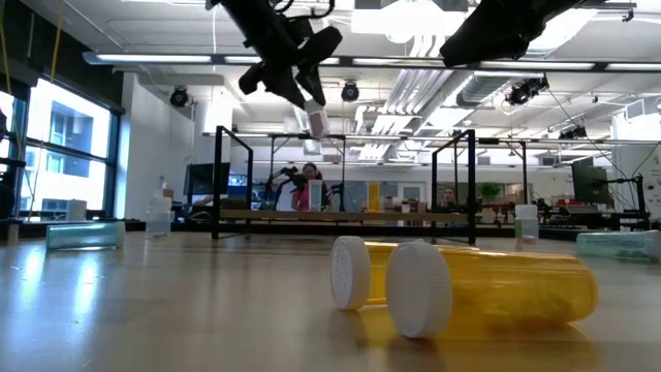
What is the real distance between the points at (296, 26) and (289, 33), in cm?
2.0
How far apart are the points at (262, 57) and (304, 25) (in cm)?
9.2
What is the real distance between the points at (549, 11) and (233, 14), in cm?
37.6
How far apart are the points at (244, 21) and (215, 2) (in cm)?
4.2
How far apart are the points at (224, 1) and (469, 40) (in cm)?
31.7
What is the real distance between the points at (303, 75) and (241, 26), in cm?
10.7
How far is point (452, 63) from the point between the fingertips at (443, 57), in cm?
2.0
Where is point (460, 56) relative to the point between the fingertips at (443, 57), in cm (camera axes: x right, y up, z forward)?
2.3, 0.5, 0.9
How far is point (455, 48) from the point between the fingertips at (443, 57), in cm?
2.9
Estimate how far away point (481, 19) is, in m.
0.350
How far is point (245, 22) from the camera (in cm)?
46.3
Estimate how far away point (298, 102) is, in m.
0.561
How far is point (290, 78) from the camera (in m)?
0.559
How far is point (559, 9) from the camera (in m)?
0.340
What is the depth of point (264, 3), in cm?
46.2
